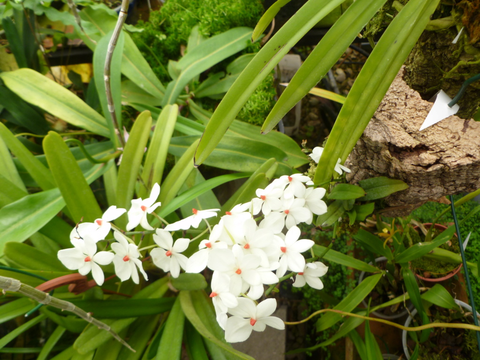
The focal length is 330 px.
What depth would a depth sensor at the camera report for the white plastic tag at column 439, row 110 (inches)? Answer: 7.3
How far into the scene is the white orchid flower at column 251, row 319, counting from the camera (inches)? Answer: 6.2
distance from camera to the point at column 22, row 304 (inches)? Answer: 9.4
